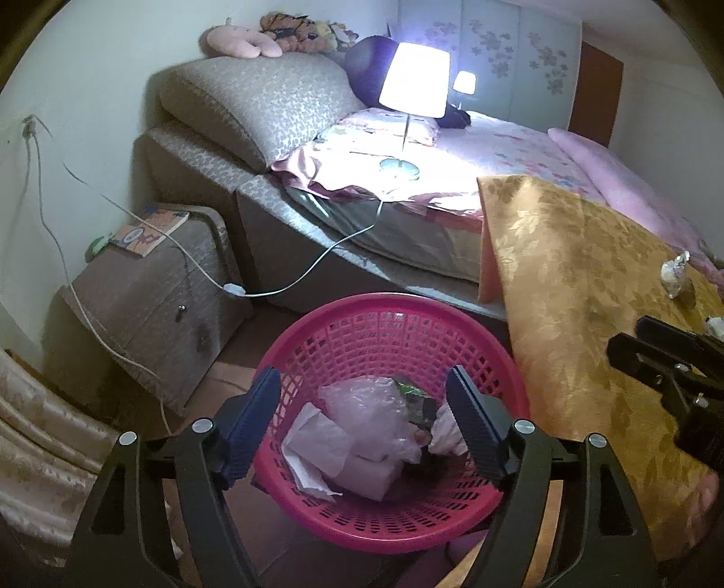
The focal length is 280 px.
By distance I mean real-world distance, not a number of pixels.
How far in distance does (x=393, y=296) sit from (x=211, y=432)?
20.4 cm

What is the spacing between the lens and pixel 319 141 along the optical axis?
783mm

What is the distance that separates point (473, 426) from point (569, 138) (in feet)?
6.473

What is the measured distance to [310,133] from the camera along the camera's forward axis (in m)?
0.781

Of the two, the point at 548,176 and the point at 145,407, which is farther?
the point at 548,176

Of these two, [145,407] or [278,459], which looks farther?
[145,407]

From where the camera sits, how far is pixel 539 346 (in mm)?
178

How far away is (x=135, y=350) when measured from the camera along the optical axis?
0.476 m

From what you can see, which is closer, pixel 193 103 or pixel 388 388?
pixel 388 388

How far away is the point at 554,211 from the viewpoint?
265 mm

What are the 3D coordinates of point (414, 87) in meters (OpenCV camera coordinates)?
(0.119, -0.488, 0.495)

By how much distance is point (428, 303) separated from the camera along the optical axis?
247 millimetres

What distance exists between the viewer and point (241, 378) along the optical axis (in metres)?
0.778

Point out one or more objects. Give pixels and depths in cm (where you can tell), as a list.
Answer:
- clear plastic bag [376,406]
- grey nightstand [150,289]: 50.0 cm
- wad [674,273]
- lit lamp [413,81]: 48.4 cm
- pink mesh basket [389,301]
- small white scrap [717,324]

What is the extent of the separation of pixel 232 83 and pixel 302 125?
10.82 inches

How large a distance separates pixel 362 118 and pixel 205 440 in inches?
44.95

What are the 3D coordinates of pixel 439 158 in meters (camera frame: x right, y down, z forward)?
(0.244, -0.451, 0.776)

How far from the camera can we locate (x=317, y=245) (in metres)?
0.668
